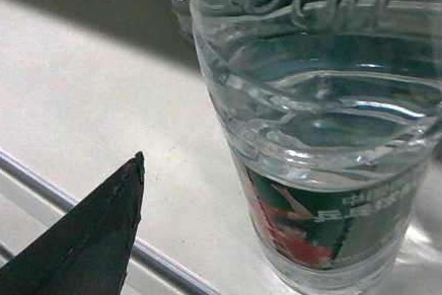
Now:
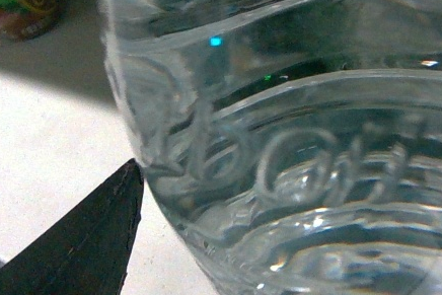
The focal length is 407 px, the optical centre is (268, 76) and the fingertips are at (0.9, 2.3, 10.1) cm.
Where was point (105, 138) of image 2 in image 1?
[119, 70]
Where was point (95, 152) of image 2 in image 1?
[111, 81]
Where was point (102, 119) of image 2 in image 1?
[116, 54]
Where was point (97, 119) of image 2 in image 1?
[111, 53]
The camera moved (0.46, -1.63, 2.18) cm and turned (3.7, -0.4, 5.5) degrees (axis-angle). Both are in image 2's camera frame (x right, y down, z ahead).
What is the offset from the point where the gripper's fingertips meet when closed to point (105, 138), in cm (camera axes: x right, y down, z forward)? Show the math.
Same point in image 1: (119, 70)
Lens distortion: small
With the camera's turn undone = (119, 70) rotated by (-3.7, 0.4, -5.5) degrees = (123, 110)
Shift in y = 110 - 138 = -28 px
Pixels from centre = 110 - 76 = 34 px
Depth = (focal length · move down - pixels from centre · move ahead) / shift = (407 · (-1.63) - 34 · 2.18) / (-28) = (-663.41 - 74.12) / (-28) = -737.53 / (-28) = 26.3 cm
Right of the camera = (x - centre x) · depth / focal length = (105 - 268) · 26.3 / 407 = -10.5 cm
Down from the camera = (y - centre y) · depth / focal length = (138 - 76) · 26.3 / 407 = 4.0 cm
From the fingertips = (right, down, depth) - fingertips = (-10.5, 4.0, 26.3) - (0.9, 2.3, 10.1) = (-11.4, 1.7, 16.2) cm
Between the fingers? no
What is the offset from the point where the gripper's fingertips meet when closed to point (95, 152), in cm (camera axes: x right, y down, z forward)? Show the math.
Same point in image 1: (111, 81)
Lens distortion: small
With the camera's turn undone = (111, 81) rotated by (-3.7, 0.4, -5.5) degrees = (116, 122)
Shift in y = 122 - 152 = -30 px
Pixels from centre = 122 - 76 = 46 px
Depth = (focal length · move down - pixels from centre · move ahead) / shift = (407 · (-1.63) - 46 · 2.18) / (-30) = (-663.41 - 100.28) / (-30) = -763.69 / (-30) = 25.5 cm
Right of the camera = (x - centre x) · depth / focal length = (95 - 268) · 25.5 / 407 = -10.8 cm
Down from the camera = (y - centre y) · depth / focal length = (152 - 76) · 25.5 / 407 = 4.8 cm
From the fingertips = (right, down, depth) - fingertips = (-10.8, 4.8, 25.5) - (0.9, 2.3, 10.1) = (-11.7, 2.5, 15.4) cm
Between the fingers? no
